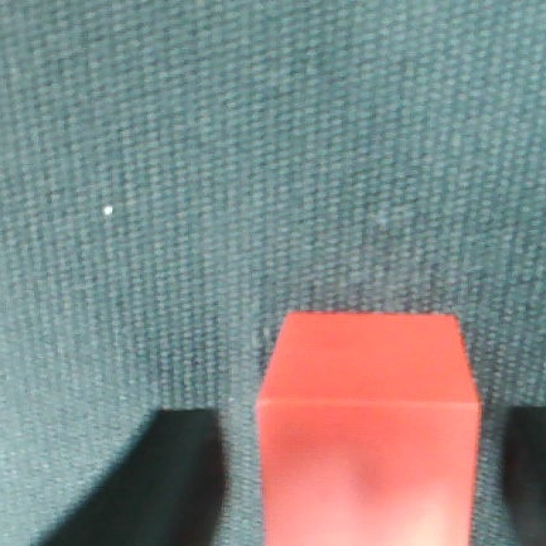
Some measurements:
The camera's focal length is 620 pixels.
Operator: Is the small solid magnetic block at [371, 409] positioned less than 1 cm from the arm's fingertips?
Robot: no
